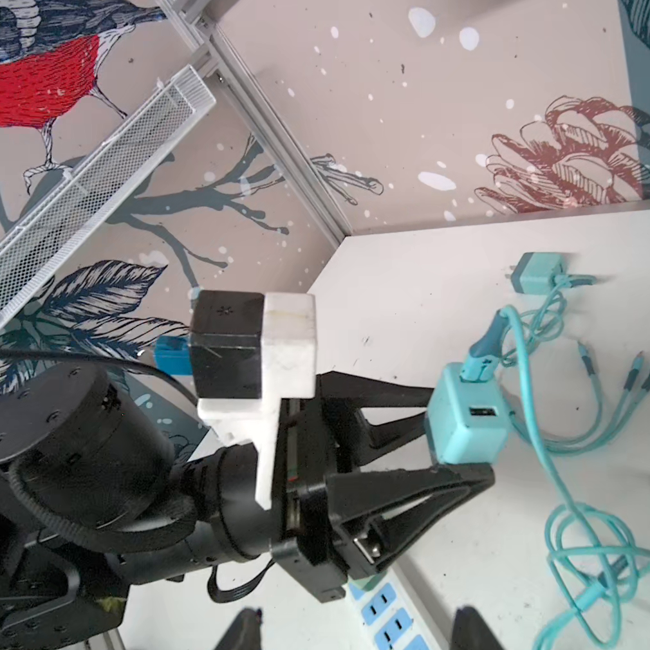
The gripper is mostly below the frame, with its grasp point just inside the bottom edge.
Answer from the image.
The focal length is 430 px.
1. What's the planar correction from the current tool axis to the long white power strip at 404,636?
right by 0.039m, down by 0.230m
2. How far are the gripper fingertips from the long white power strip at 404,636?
0.280m
